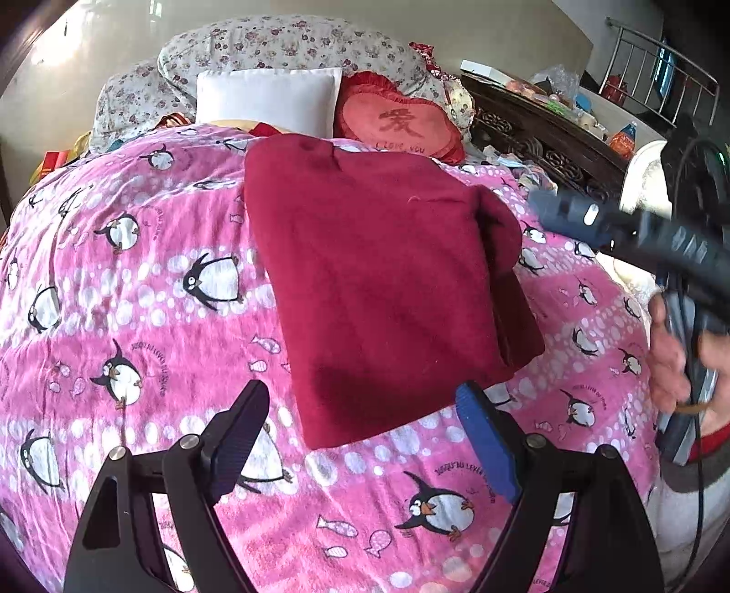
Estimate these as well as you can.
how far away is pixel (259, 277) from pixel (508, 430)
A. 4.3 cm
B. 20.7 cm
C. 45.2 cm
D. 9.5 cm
B
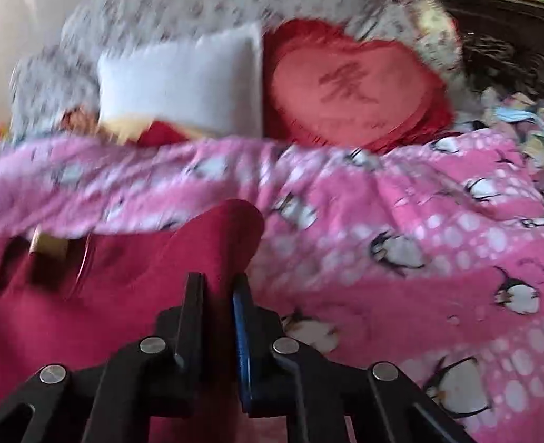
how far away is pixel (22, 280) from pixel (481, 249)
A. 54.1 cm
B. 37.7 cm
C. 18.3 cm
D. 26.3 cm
B
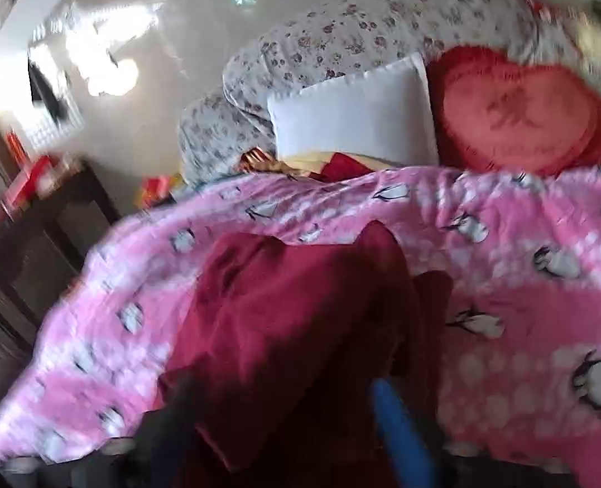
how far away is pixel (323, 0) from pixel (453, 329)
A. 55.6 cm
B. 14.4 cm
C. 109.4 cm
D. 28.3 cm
C
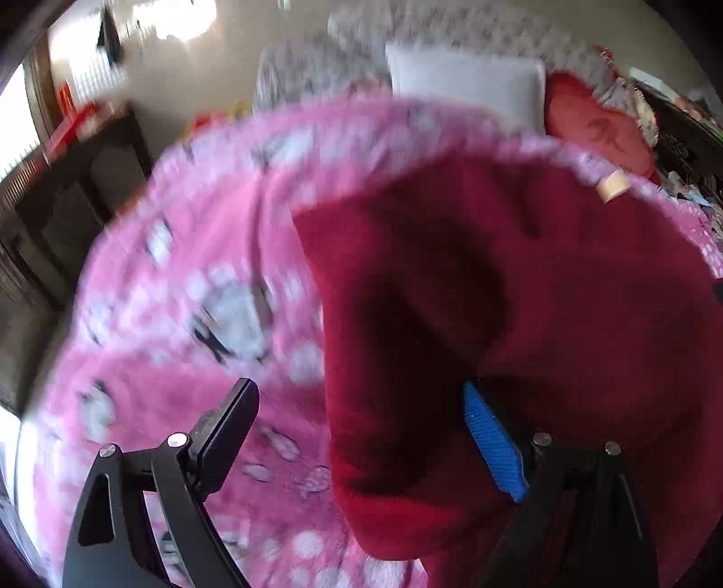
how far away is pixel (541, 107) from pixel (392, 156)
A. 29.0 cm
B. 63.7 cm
B
